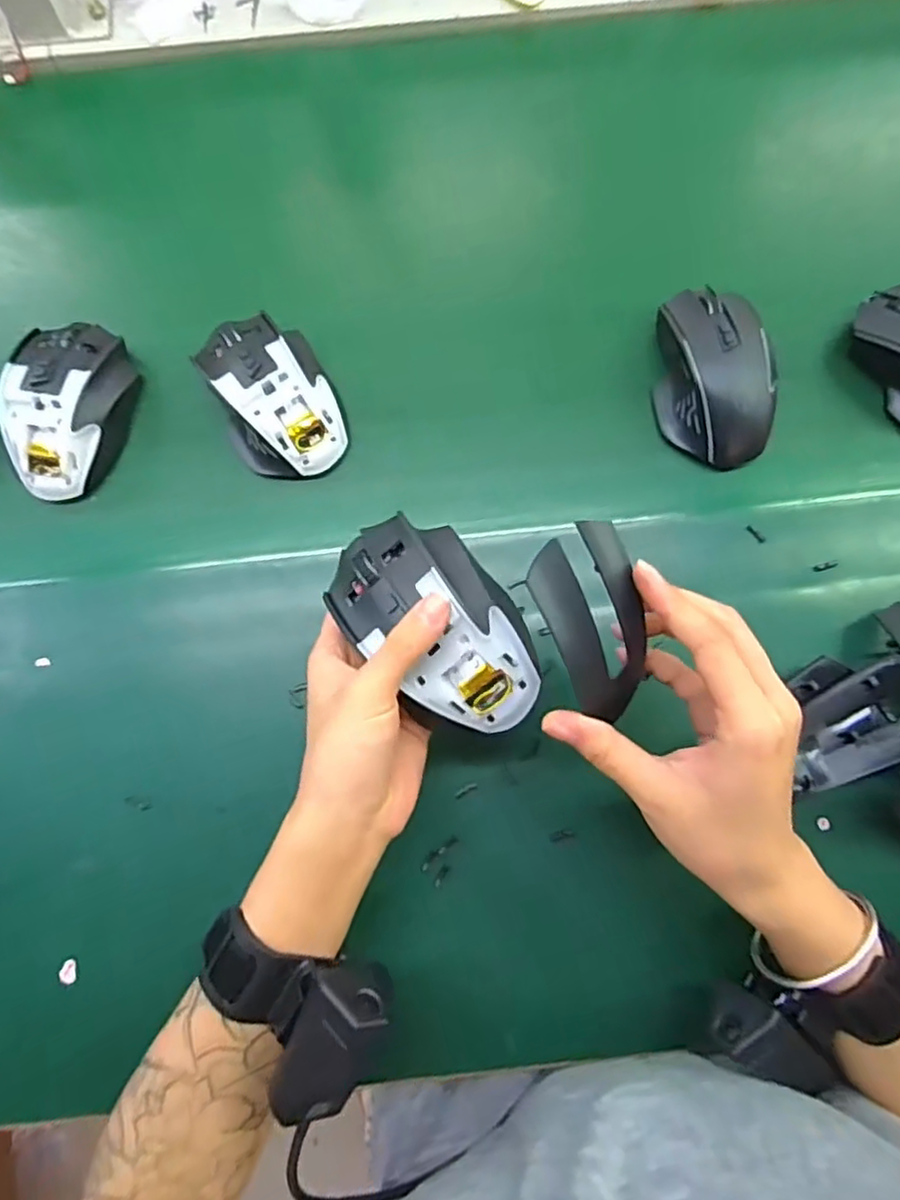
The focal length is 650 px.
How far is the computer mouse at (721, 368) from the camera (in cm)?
41.6
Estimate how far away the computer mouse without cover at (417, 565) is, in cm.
30.5
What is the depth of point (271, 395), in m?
0.395
